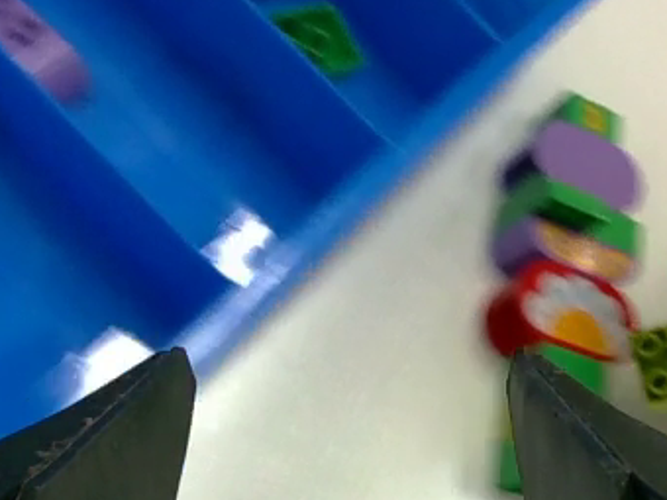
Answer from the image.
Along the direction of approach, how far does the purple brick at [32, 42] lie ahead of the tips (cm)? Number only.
16.0
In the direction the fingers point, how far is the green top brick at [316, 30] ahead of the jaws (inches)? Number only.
8.4
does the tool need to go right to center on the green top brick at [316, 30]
no
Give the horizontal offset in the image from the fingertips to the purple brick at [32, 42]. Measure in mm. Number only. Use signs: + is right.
-118
